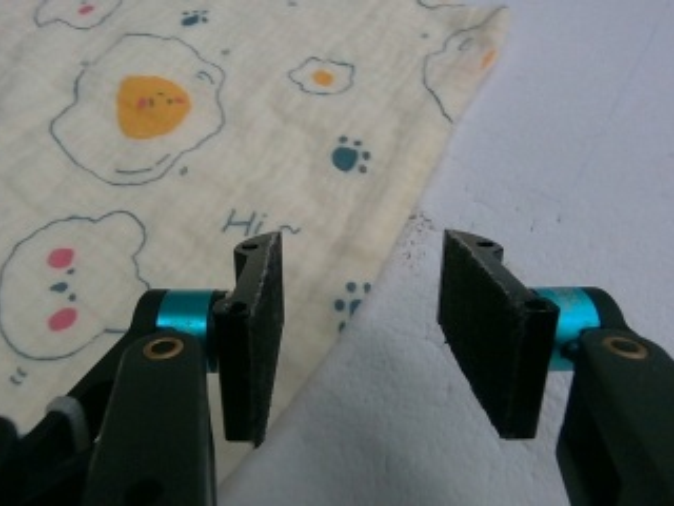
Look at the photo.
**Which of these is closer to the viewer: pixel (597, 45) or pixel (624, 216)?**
Pixel (624, 216).

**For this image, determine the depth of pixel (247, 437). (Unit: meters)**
0.074 metres.

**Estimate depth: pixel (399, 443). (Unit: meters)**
0.117 metres.

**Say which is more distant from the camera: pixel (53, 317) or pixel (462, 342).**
Pixel (53, 317).

